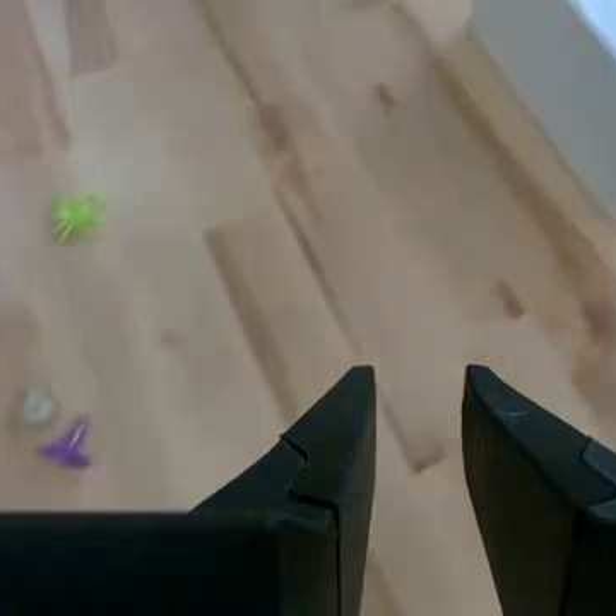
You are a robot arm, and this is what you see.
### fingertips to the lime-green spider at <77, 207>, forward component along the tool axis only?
About 18.9 cm.

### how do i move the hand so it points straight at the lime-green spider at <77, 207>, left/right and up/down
Left by 16.6 cm; up by 0.3 cm.

